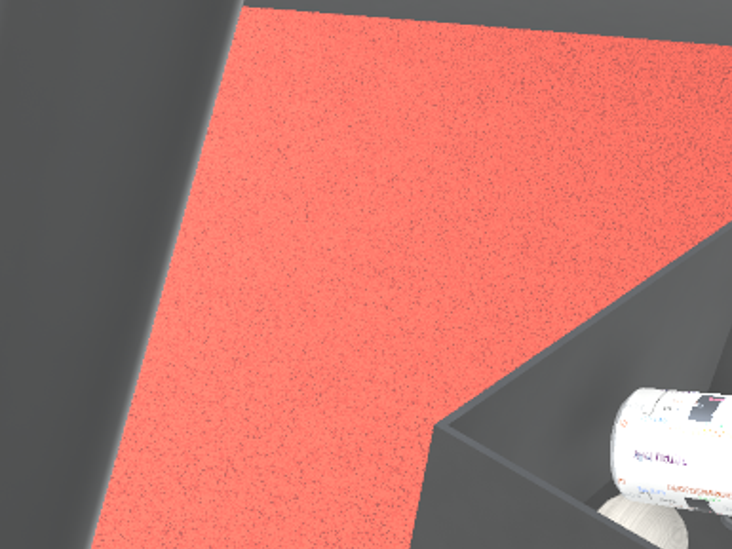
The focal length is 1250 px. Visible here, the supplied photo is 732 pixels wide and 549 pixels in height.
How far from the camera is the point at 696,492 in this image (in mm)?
686

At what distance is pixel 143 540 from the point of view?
73.6 cm

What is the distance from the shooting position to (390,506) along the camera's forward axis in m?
0.793

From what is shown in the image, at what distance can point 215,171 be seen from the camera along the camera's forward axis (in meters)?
1.166

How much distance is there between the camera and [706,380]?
0.919 m

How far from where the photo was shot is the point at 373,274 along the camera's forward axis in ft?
3.412

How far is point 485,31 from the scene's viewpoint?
1575 mm

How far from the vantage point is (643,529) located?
0.723 metres

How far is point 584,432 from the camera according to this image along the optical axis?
0.755 metres
